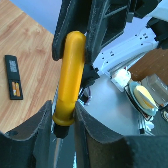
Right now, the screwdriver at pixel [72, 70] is 0.046 m from the gripper tips.
